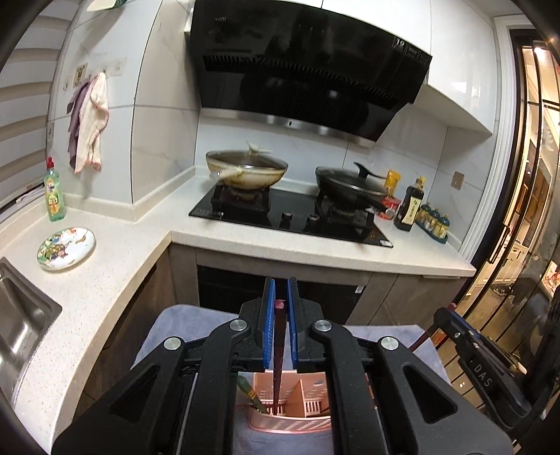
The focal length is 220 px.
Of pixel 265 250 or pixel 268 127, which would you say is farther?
pixel 268 127

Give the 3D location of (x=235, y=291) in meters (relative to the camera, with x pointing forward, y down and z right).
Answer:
(0.706, 0.221, -0.156)

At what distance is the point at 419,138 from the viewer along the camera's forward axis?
3.300ft

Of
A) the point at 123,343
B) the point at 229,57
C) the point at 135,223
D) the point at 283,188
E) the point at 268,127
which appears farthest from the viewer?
the point at 283,188

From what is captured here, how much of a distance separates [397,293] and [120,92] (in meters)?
1.178

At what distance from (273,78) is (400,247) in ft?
2.867

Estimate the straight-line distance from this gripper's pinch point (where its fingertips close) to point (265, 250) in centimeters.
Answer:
48.6

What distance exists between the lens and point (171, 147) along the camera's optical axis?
744mm

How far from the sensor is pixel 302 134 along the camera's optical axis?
1.017 metres

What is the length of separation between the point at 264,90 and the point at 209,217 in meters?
0.592

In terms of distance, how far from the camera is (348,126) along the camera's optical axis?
91.4cm

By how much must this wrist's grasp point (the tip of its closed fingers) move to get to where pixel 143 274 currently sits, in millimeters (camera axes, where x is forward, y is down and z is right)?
(299, 79, -327)

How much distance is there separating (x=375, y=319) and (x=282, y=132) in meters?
0.981

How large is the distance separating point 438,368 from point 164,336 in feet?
2.097

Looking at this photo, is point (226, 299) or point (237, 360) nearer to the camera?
point (237, 360)

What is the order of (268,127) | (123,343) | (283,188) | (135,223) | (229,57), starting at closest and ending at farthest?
1. (123,343)
2. (135,223)
3. (229,57)
4. (268,127)
5. (283,188)

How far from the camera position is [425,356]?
0.373 m

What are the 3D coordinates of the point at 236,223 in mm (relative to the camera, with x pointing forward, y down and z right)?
(690, -11, -145)

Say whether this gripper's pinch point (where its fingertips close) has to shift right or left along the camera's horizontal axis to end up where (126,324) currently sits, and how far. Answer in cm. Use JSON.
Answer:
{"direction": "left", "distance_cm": 34.1}

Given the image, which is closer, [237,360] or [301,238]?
[237,360]

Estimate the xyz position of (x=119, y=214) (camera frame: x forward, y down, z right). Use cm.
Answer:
(54.8, -3.9, -51.7)

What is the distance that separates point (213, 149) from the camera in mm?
1038

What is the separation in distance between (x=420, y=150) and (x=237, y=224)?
1.134 metres

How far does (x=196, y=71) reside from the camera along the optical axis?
715 millimetres

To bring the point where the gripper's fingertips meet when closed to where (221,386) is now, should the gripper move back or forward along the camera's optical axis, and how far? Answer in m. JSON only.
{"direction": "back", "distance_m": 0.085}

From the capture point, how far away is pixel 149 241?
0.507 metres

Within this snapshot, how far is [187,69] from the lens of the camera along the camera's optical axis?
63.6 cm
